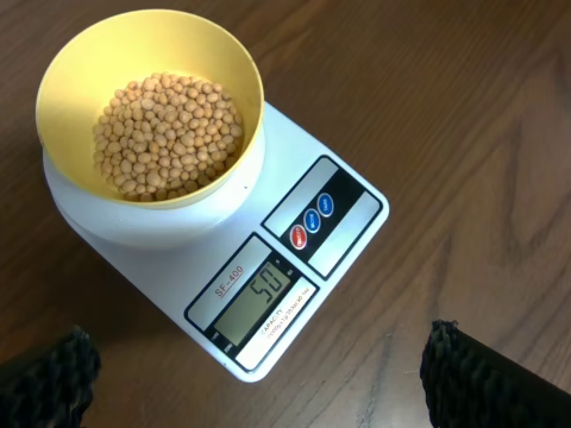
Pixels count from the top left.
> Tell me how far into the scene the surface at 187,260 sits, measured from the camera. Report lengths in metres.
Looks like 0.236 m.
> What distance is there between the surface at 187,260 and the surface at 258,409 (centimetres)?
Looks like 10.1 cm.
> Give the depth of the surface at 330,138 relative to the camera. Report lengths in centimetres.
About 29.8 cm from the camera.
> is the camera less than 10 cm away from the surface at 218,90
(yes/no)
No
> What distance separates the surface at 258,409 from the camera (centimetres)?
Close to 23.5 cm.
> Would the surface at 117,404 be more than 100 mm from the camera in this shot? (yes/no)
Yes
